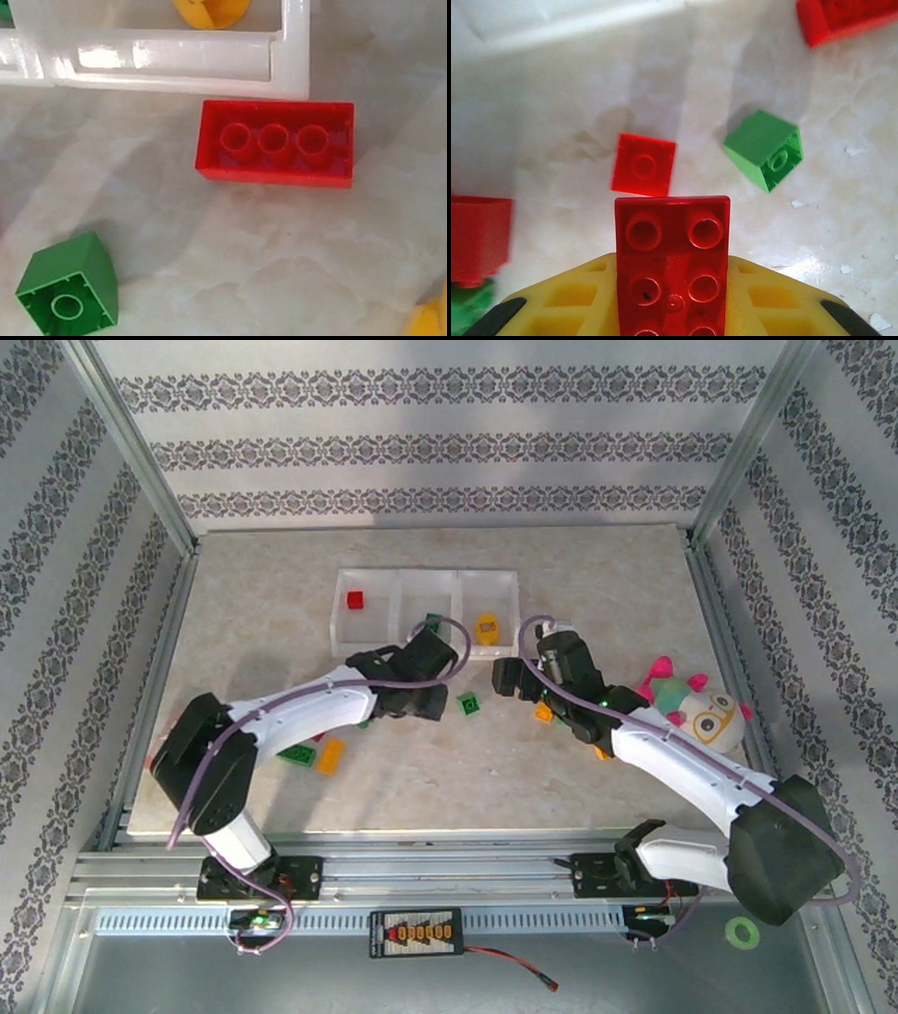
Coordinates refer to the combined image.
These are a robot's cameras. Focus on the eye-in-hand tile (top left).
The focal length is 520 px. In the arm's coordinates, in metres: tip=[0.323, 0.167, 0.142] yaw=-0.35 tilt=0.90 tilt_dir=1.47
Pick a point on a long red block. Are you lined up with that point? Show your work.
Long red block: pixel (275, 143)
Going straight down, the gripper lands at: (296, 312)
Offset right in the image ~ -0.002 m
Offset up in the image ~ 0.065 m
Image right, in the arm's axes = (cos(yaw), sin(yaw)) = (cos(-0.35), sin(-0.35)) = (0.939, -0.343)
Image up, in the arm's axes = (-sin(yaw), cos(yaw)) = (0.343, 0.939)
Move = offset right * image right + offset up * image up = -0.002 * (0.939, -0.343) + 0.065 * (0.343, 0.939) = (0.020, 0.062) m
New position = tip + move = (0.323, 0.167) + (0.020, 0.062) = (0.343, 0.229) m
Length of the move = sqrt(0.020**2 + 0.062**2) = 0.065 m
Lined up (within 0.02 m)? 0.065 >= 0.02, so no
